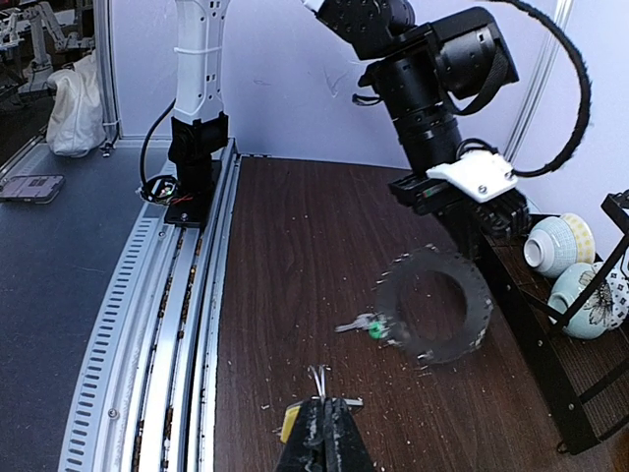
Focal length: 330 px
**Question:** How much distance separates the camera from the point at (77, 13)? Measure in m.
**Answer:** It's about 3.002 meters away.

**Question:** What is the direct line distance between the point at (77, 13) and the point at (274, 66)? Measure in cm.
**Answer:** About 476.8 centimeters, straight-line.

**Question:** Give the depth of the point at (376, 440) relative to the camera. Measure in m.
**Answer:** I'd estimate 0.296 meters.

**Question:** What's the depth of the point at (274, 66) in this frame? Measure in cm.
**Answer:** I'd say 62.6 centimeters.

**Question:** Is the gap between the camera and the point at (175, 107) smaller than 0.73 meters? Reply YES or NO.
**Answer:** YES

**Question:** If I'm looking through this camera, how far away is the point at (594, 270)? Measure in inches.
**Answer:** The camera is 14.4 inches from the point at (594, 270).

